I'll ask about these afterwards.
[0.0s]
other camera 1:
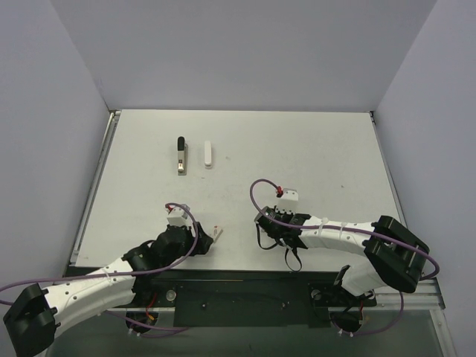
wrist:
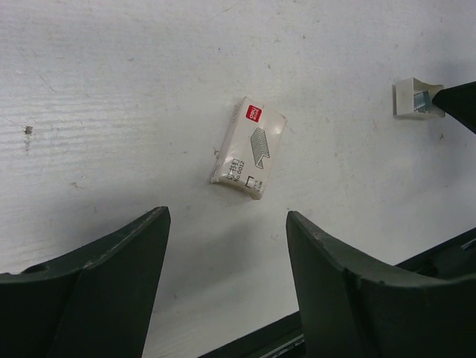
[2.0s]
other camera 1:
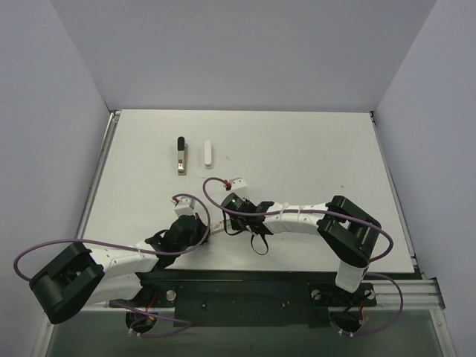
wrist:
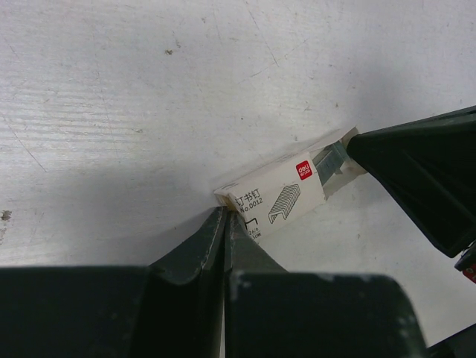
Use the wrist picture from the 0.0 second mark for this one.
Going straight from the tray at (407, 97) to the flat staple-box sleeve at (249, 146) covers 17.2 centimetres.
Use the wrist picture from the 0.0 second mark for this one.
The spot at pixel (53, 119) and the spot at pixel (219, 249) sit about 11.3 centimetres from each other.
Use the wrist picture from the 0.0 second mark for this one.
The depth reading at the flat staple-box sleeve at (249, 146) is 17.0 centimetres.
